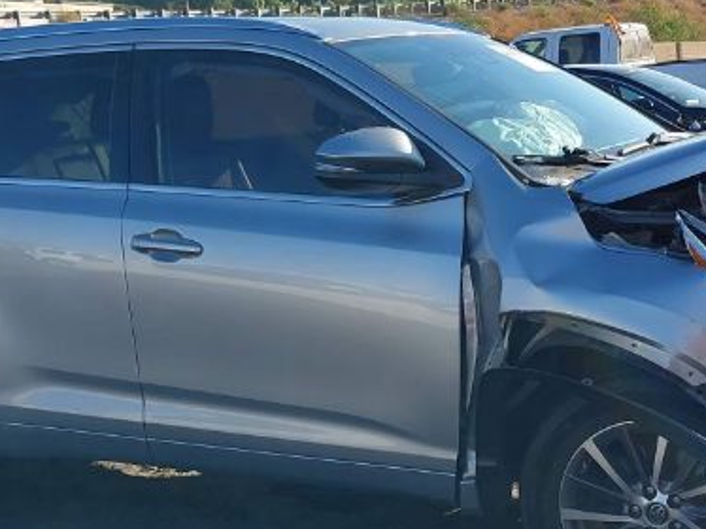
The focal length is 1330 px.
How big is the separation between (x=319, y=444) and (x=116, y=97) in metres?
1.57

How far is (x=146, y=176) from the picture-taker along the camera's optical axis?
4942 millimetres

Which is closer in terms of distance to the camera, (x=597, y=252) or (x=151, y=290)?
(x=597, y=252)

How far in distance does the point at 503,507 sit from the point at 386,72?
1544 mm

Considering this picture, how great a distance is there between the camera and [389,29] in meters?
5.24

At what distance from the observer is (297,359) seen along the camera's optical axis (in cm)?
452

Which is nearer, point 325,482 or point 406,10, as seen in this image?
point 325,482

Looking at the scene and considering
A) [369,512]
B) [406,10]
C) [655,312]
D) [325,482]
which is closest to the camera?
[655,312]

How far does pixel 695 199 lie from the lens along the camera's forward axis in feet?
13.7

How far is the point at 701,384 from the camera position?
3.81 m

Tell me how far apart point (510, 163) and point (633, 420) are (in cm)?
95

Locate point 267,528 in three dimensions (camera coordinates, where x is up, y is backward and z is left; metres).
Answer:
(-1.06, -5.34, 0.35)

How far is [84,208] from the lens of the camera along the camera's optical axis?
16.4 ft

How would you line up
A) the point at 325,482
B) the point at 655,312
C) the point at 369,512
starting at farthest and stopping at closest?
the point at 369,512
the point at 325,482
the point at 655,312

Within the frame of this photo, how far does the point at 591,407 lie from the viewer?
4038 millimetres

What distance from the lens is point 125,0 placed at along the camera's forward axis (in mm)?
48610

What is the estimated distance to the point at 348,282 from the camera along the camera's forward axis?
4.37m

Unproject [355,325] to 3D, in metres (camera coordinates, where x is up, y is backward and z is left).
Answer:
(-0.20, -4.37, -0.01)

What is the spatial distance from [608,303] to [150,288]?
1711 millimetres

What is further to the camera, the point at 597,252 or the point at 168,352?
the point at 168,352

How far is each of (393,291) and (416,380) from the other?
0.97ft

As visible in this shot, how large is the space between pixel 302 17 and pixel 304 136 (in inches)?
25.5

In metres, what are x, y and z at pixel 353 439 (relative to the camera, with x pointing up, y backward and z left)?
(-0.59, -4.48, 0.00)
